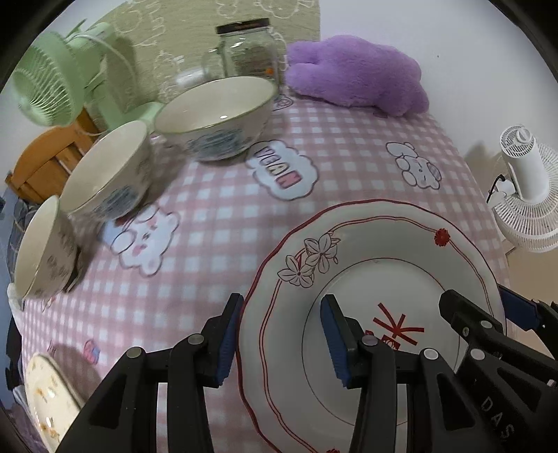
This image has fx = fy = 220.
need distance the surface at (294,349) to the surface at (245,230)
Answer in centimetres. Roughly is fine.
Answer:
10 centimetres
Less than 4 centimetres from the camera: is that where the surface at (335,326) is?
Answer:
no
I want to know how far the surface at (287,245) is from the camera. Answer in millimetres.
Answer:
121 millimetres
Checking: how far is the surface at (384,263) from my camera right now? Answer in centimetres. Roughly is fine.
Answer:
14 centimetres
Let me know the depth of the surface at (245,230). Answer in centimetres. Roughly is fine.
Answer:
17 centimetres
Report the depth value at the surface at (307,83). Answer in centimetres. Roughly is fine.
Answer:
24 centimetres
